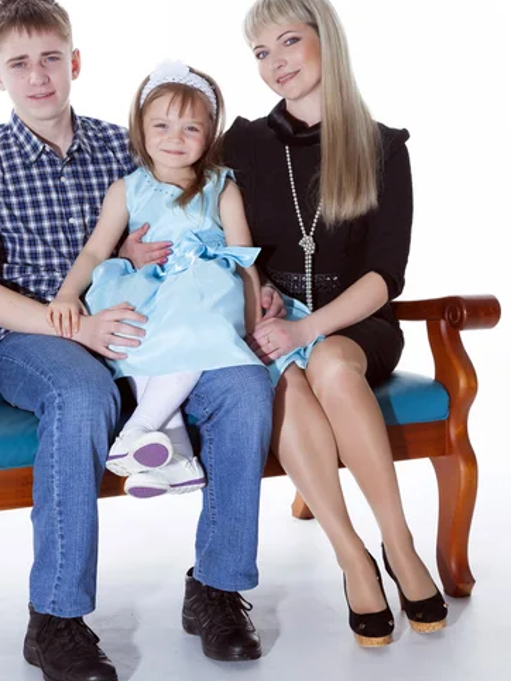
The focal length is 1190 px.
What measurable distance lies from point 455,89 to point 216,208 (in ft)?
9.54

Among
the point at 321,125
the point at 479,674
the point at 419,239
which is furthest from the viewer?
the point at 419,239

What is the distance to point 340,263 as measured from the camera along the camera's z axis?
3031 millimetres

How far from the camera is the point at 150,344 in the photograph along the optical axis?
2.60m

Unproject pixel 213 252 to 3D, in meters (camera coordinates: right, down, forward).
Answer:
(-0.10, -0.20, 2.74)

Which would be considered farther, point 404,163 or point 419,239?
point 419,239

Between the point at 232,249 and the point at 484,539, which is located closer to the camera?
the point at 232,249

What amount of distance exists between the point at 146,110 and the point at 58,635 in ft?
4.04

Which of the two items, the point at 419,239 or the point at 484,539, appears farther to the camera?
the point at 419,239

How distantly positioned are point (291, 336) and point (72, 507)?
2.19ft

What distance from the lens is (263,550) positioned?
341cm

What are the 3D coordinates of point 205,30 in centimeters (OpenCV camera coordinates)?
(-21, -132, 501)

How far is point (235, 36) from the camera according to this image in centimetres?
508

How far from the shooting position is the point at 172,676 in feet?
8.39

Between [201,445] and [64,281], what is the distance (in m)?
0.51

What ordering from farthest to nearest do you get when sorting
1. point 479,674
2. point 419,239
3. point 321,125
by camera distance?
point 419,239, point 321,125, point 479,674

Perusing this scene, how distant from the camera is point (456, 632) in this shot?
2781mm

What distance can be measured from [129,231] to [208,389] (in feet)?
1.72

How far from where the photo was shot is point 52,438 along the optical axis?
2.44m

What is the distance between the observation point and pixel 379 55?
5.27m

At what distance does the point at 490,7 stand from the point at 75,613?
3.90 metres

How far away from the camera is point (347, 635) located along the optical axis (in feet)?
9.08

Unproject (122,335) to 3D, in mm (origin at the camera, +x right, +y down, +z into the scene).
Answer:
(-296, -11, 2627)
